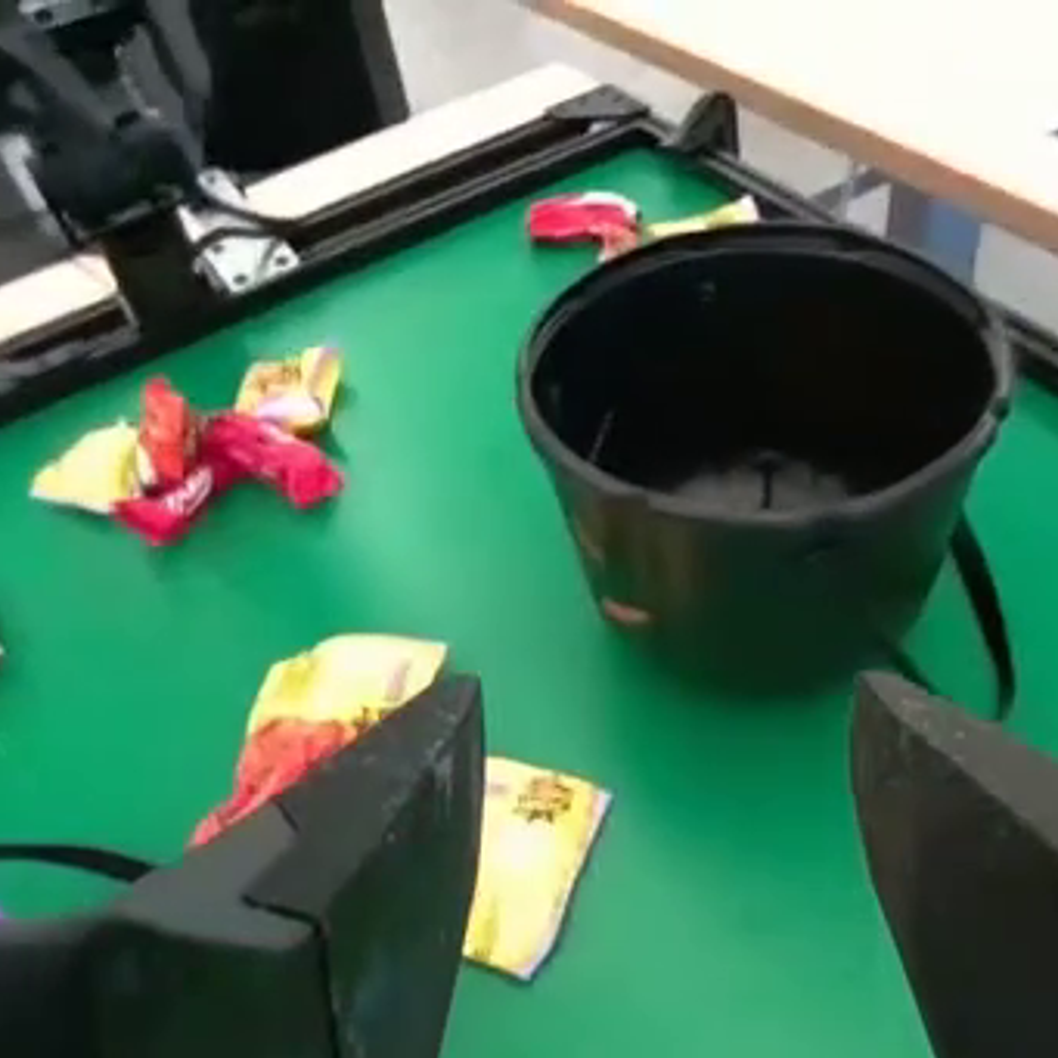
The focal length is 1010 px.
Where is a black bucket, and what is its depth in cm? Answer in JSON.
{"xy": [771, 370], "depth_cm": 46.1}
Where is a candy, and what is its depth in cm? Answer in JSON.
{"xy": [541, 805], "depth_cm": 39.6}
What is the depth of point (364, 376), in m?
0.62
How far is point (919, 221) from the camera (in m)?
0.67
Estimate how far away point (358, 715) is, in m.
0.43
